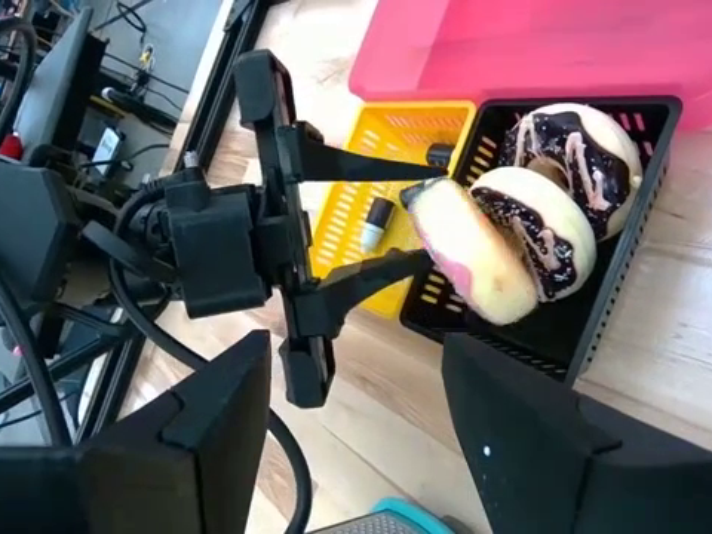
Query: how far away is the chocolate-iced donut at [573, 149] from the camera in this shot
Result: The camera is 261 mm from the chocolate-iced donut at [573, 149].
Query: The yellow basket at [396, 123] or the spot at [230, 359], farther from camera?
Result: The yellow basket at [396, 123] is farther.
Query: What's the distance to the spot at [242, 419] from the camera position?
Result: The depth is 80 mm.
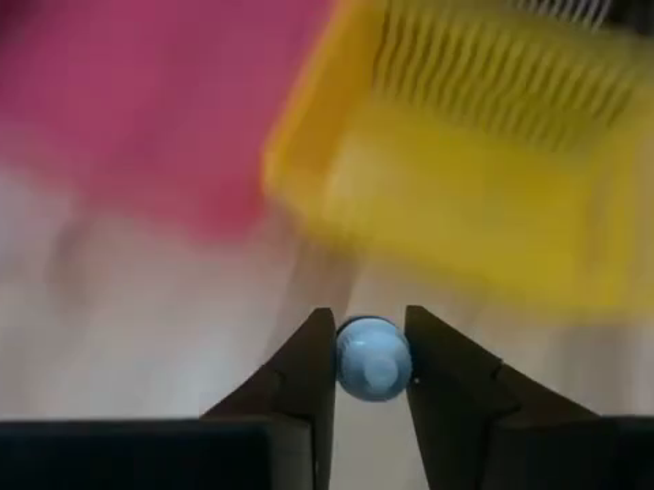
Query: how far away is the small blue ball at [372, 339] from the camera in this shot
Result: The camera is 88 mm from the small blue ball at [372, 339].
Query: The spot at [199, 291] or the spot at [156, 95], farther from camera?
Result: The spot at [156, 95] is farther.
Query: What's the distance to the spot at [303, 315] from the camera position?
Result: The depth is 196 mm.
